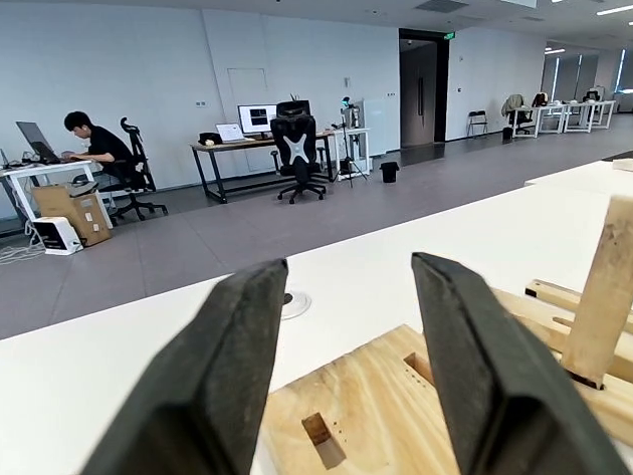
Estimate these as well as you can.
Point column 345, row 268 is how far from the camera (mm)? About 457mm.
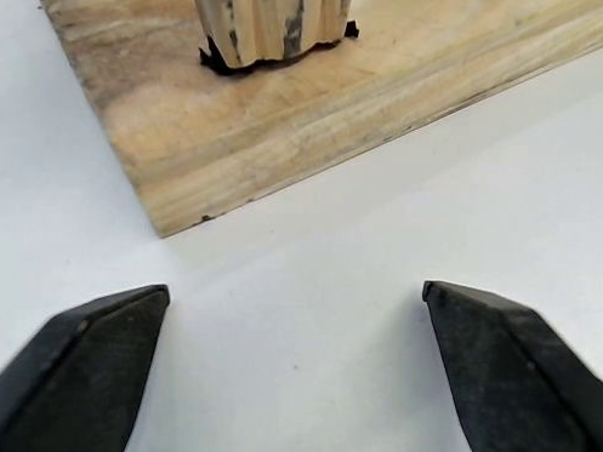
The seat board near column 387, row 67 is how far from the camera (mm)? About 113mm.
